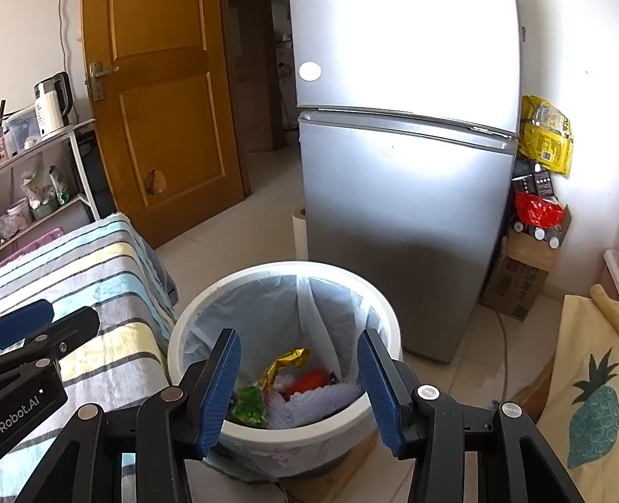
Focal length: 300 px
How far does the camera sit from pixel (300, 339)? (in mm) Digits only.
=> 427
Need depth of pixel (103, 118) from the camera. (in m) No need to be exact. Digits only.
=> 0.94
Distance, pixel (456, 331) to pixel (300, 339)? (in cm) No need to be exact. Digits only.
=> 44
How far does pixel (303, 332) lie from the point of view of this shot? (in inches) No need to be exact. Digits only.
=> 17
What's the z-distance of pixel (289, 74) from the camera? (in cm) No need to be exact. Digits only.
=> 291
